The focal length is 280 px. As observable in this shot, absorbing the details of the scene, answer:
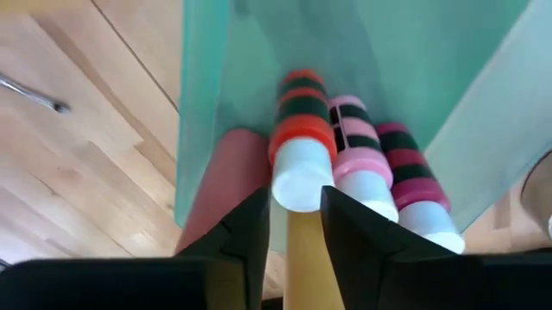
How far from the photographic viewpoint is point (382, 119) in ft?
0.69

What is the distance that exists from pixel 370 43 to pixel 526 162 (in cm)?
16.7

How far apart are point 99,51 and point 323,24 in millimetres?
154

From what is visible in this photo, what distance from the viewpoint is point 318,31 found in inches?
6.95

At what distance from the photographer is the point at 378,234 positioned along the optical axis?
0.07 m

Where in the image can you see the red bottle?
(297, 141)

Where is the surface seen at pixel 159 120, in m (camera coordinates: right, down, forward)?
(-0.092, -0.027, 0.224)

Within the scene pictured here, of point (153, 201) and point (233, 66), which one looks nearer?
point (233, 66)

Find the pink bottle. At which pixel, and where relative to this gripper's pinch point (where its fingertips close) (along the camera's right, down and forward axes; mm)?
(355, 141), offset (34, -26, 46)

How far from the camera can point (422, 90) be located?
19.4 centimetres

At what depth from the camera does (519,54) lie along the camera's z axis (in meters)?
0.17

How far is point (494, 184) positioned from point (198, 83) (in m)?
0.26

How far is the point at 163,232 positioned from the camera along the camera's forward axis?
1.023 ft

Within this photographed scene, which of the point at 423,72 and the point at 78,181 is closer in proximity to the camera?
the point at 423,72

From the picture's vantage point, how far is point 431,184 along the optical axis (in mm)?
155

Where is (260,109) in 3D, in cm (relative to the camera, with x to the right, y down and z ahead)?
(-1.1, -3.4, 21.2)

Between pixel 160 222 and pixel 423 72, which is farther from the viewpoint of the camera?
pixel 160 222

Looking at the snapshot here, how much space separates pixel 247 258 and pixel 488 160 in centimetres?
24.1

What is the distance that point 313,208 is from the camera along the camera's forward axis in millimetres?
113
